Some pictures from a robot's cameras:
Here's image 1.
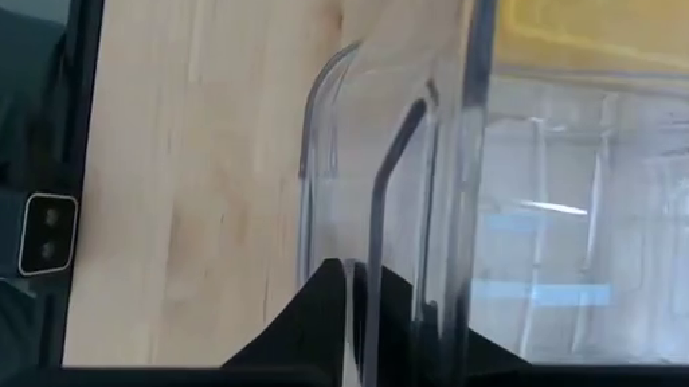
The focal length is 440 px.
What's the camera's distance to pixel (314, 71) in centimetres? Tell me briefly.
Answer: The camera is separated from pixel (314, 71) by 27.5 centimetres.
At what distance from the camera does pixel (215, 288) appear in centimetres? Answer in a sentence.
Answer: The distance from the camera to pixel (215, 288) comes out to 26.2 centimetres.
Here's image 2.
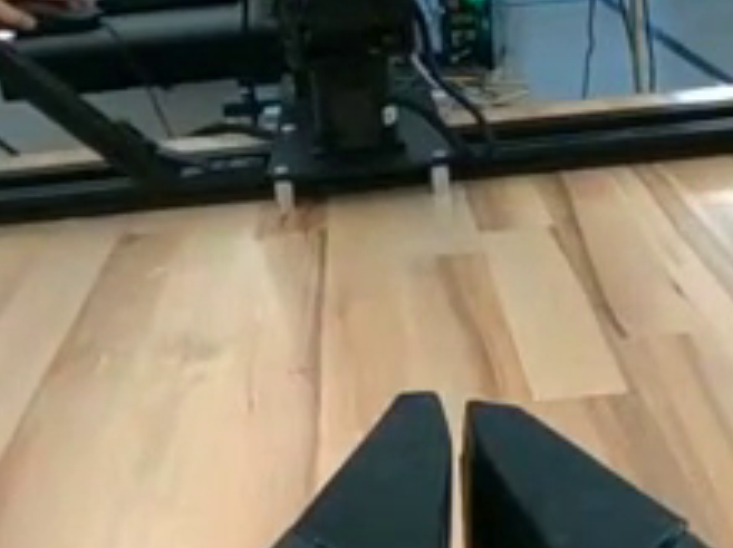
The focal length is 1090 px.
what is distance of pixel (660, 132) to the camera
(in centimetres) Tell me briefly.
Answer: The scene depth at pixel (660, 132) is 76.7 centimetres.
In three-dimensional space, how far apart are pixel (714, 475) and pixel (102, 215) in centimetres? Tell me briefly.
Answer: The distance separating pixel (714, 475) and pixel (102, 215) is roughly 47.7 centimetres.
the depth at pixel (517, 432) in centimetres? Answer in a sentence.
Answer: The estimated depth of pixel (517, 432) from the camera is 9.5 centimetres.
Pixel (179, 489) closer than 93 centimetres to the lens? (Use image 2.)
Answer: Yes
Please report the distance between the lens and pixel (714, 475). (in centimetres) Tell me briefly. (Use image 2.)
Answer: The photo places pixel (714, 475) at a depth of 41.1 centimetres.
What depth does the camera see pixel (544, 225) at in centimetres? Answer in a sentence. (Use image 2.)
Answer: The distance from the camera to pixel (544, 225) comes out to 66.2 centimetres.
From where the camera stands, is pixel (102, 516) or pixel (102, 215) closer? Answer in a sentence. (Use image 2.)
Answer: Of pixel (102, 516) and pixel (102, 215), the one in front from the camera's view is pixel (102, 516).
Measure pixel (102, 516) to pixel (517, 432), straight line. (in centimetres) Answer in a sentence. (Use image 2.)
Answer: The segment joining pixel (102, 516) and pixel (517, 432) has a length of 35.6 centimetres.
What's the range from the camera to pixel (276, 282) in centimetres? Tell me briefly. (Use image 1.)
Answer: The depth of pixel (276, 282) is 26.6 centimetres.
